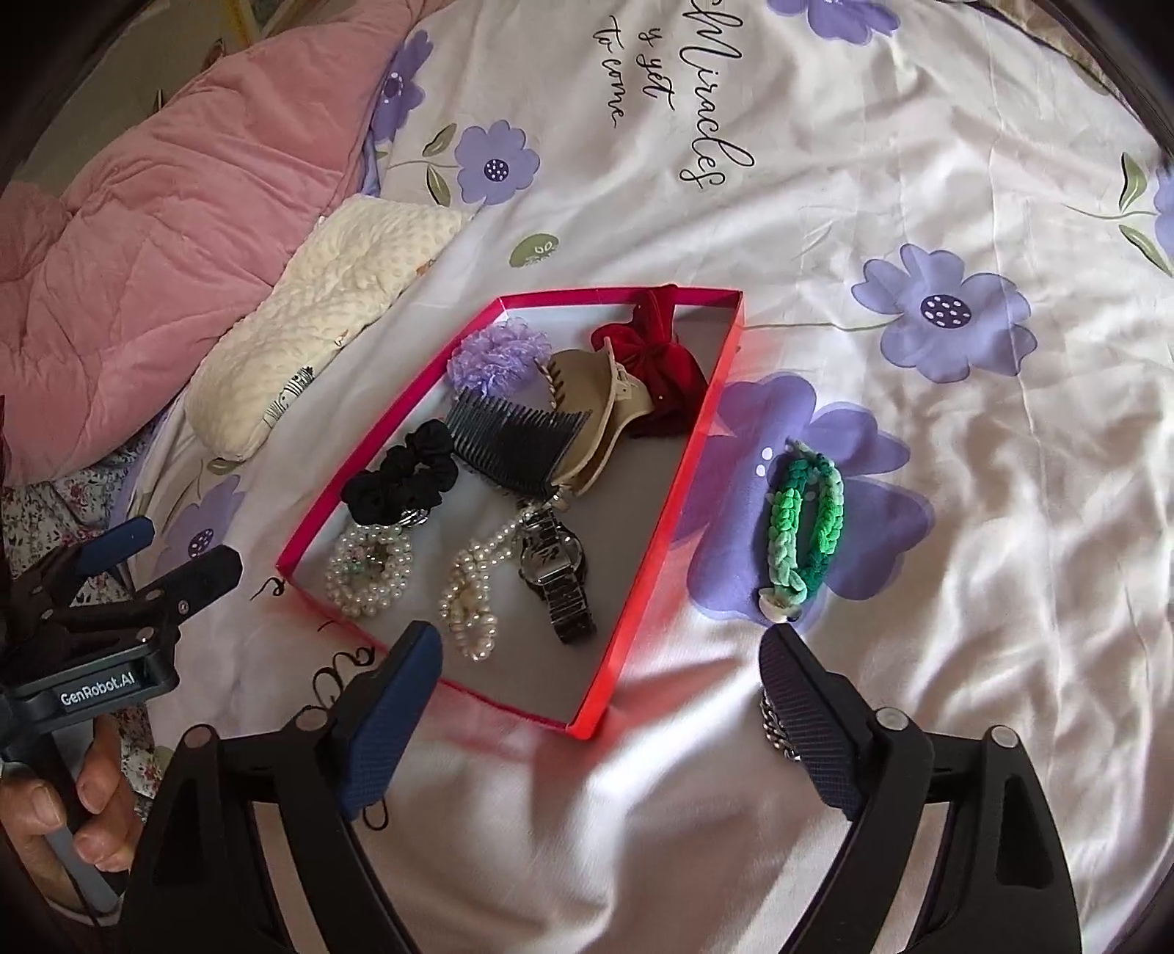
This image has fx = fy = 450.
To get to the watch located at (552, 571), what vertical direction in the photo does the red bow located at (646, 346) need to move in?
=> Down
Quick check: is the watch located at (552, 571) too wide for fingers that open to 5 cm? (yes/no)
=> No
